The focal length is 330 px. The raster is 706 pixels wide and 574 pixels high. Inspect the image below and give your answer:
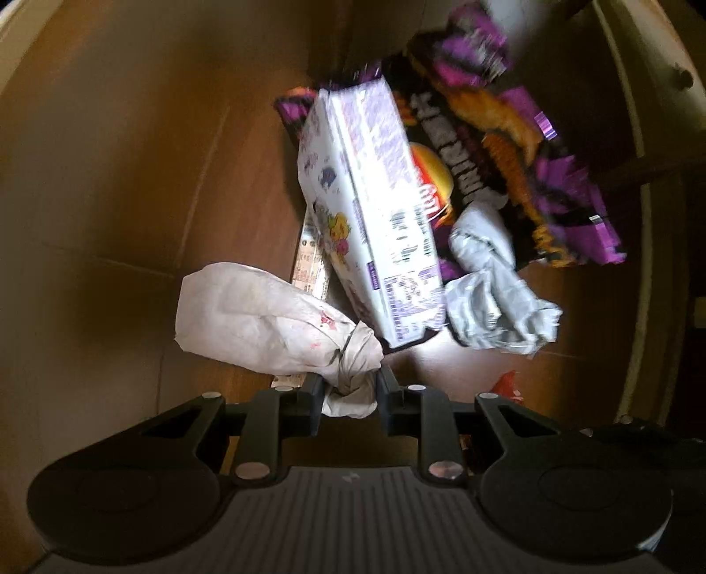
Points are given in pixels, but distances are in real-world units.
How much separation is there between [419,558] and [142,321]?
0.687ft

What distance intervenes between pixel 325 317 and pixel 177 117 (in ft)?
0.572

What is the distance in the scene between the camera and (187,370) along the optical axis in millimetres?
195

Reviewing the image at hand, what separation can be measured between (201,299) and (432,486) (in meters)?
0.116

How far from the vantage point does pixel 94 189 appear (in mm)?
166

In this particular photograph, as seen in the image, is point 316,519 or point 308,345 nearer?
point 316,519

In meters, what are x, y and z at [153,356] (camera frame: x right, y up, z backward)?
(-0.130, -0.041, -0.188)

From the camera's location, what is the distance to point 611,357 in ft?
0.894

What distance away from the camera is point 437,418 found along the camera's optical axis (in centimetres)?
7.9

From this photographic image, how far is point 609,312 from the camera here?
26.7cm

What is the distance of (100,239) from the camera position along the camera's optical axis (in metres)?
0.172

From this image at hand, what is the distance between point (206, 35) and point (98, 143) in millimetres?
113

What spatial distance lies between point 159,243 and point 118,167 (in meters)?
0.064

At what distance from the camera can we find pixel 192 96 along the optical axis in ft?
0.589

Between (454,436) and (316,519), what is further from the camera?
(454,436)

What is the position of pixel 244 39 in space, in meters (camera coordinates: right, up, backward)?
(-0.079, 0.189, -0.183)

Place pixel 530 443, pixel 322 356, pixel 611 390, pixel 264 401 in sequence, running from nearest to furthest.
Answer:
pixel 530 443 < pixel 264 401 < pixel 322 356 < pixel 611 390

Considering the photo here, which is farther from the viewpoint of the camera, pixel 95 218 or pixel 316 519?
pixel 95 218

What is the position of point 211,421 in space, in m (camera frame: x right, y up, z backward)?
(-0.035, -0.032, -0.074)

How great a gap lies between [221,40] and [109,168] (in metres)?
0.124

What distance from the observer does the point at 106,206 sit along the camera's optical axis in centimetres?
17.1

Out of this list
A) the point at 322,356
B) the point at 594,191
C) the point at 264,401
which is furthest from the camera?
the point at 594,191

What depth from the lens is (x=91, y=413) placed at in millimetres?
172
